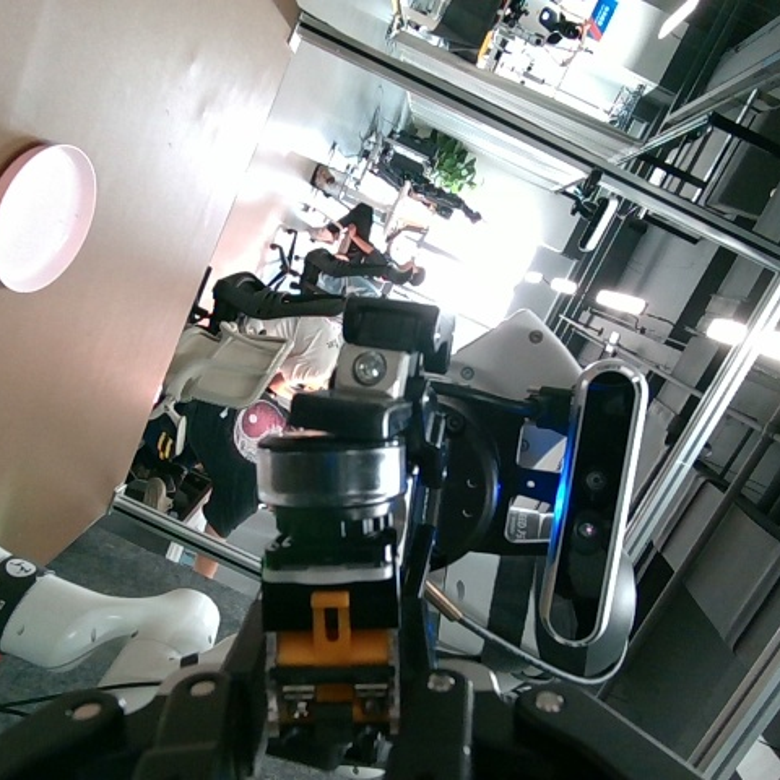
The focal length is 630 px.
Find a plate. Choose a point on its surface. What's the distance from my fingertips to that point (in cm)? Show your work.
Where the fingertips would meet: at (339, 634), depth ≈ 16.4 cm
Plate: at (39, 210), depth ≈ 75.2 cm
Ahead = object depth - fingertip depth = 75.2 - 16.4 = 58.8 cm
Right of the fingertips ≈ -39.8 cm
Down from the fingertips ≈ -28.7 cm
Distance = √(ahead² + right² + down²) = √(58.8² + (-39.8)² + (-28.7)²) = 76.6 cm
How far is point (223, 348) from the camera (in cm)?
253.1
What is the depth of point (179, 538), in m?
1.589
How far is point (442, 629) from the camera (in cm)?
25.0
